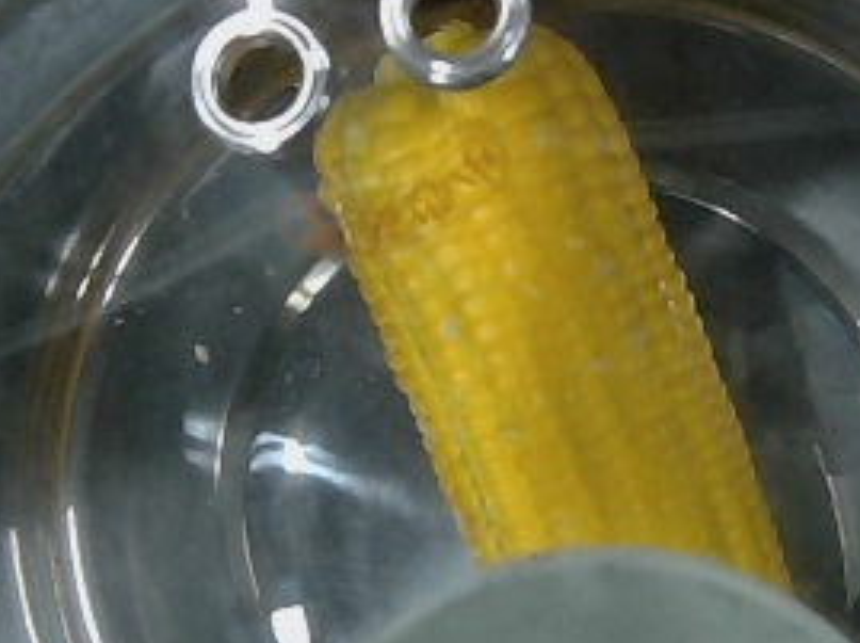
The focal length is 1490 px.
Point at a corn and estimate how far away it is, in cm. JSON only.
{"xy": [503, 238], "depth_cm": 22.2}
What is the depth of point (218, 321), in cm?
27.1
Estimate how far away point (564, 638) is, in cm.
14.7
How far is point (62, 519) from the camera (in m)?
0.261
